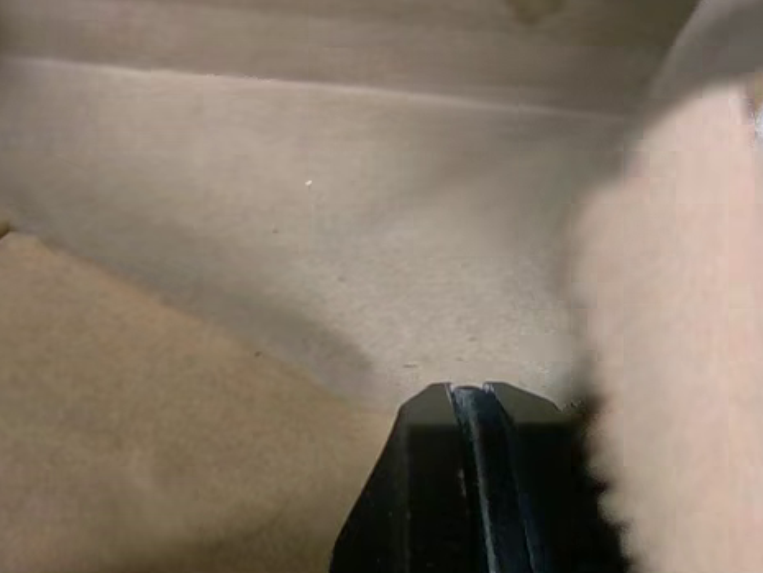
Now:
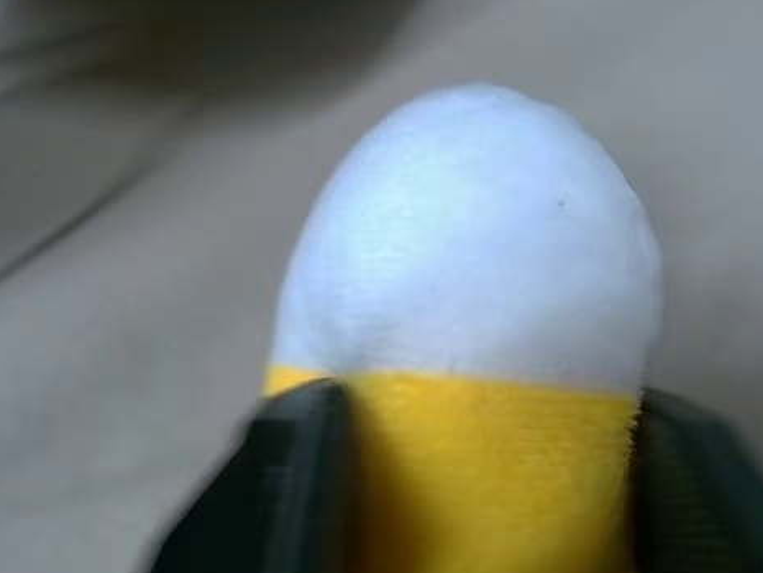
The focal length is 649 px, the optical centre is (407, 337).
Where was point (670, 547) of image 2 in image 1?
on the gripper
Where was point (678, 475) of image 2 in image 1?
on the gripper
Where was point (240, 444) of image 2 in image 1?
on the gripper
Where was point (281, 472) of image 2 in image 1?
on the gripper
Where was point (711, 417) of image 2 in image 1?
on the gripper
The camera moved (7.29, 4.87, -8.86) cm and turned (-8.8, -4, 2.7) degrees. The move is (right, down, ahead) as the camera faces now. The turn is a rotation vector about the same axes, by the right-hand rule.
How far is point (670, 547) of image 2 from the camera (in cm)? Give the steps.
Same point in image 1: it moves with the camera, so can't triangulate
Depth ≈ 7.6 cm
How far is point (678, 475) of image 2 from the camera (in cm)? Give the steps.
Same point in image 1: it moves with the camera, so can't triangulate
Depth ≈ 7.3 cm
